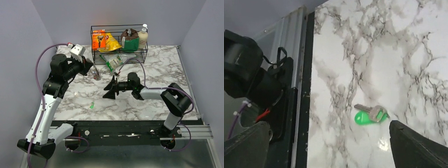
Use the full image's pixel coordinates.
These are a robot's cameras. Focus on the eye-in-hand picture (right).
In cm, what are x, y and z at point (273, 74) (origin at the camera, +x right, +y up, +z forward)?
(-13.4, 2.0, 49.0)

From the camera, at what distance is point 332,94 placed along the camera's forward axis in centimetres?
38.3

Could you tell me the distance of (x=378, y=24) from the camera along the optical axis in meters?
0.42

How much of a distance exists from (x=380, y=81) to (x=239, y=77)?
219 mm

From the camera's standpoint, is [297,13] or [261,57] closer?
[261,57]

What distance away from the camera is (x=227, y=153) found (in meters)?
0.09

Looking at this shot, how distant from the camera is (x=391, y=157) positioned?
0.27m

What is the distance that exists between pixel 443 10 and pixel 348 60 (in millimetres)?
171

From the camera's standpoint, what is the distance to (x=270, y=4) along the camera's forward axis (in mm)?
619

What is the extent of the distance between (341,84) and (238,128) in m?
0.25

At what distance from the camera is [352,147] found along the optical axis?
0.31m

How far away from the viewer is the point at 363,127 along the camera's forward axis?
12.38 inches

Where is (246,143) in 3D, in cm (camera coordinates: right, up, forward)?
(-4.4, -2.9, 10.9)

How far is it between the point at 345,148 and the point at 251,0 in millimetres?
491

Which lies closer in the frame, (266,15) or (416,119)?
(416,119)

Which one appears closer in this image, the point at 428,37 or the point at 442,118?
the point at 442,118

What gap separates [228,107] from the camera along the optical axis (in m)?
0.54

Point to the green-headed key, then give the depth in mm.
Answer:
[366, 116], 320 mm
